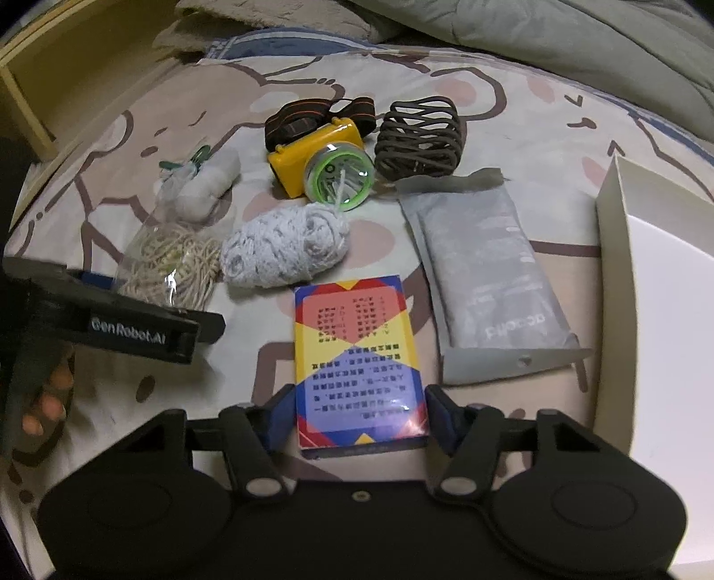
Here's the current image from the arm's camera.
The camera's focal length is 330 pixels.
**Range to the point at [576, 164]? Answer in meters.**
Roughly 0.243 m.

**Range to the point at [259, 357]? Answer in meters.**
Roughly 0.184 m.

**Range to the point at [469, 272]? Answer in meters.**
Roughly 0.180 m.

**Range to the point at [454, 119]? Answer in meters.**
Roughly 0.235 m.

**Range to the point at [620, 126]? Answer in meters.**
Roughly 0.249 m.

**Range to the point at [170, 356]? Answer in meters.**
Roughly 0.127 m.

